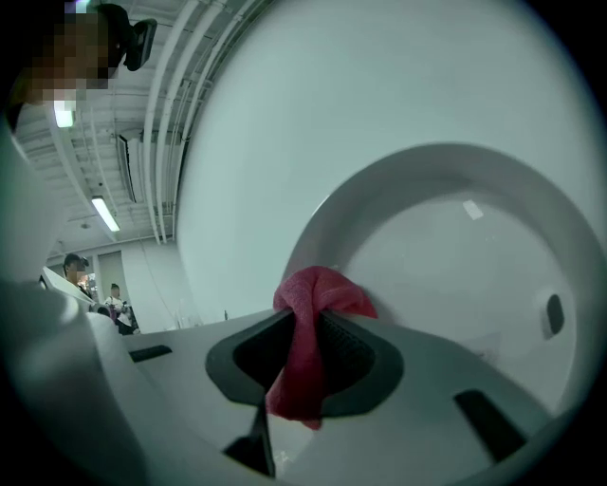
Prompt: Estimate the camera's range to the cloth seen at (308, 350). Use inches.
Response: 4 inches

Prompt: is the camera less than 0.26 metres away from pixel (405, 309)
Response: yes

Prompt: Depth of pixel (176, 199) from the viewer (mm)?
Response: 1781 millimetres

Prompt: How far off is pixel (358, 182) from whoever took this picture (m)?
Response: 0.13 metres

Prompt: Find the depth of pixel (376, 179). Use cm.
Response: 12 centimetres

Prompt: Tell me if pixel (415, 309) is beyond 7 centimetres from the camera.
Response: yes

